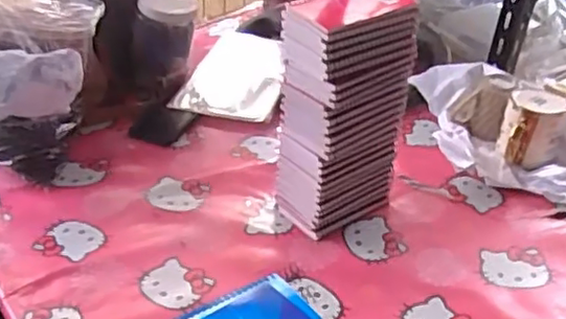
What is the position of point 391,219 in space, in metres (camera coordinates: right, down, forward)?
(0.144, 0.079, 0.888)

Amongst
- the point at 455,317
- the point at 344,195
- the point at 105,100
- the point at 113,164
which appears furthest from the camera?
the point at 105,100

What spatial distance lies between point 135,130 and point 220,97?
0.34 meters

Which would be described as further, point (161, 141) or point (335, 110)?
point (161, 141)

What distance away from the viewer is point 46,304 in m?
0.74

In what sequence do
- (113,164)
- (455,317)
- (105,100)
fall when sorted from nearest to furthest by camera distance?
(455,317) < (113,164) < (105,100)

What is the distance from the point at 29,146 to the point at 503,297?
64.4 cm

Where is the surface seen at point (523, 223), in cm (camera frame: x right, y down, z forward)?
(31.3, 8.3, 88.1)

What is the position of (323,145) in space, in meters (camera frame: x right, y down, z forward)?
(0.047, -0.016, 0.781)

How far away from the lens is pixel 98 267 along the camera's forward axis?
792 millimetres

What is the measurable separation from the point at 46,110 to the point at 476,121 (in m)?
0.64

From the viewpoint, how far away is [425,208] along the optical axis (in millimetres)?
903

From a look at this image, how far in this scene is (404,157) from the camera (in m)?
1.03

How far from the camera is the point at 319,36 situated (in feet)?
2.35

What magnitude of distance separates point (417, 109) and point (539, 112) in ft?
0.67

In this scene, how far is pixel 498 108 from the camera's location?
1009 mm

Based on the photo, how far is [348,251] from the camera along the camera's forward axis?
0.83 meters

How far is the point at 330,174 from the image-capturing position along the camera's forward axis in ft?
2.65

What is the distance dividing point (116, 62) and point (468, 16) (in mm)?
800

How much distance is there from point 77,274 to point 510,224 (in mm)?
549

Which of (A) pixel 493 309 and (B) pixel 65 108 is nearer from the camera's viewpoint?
(A) pixel 493 309

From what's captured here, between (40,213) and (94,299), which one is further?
(40,213)

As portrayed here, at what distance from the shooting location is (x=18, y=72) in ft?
2.79
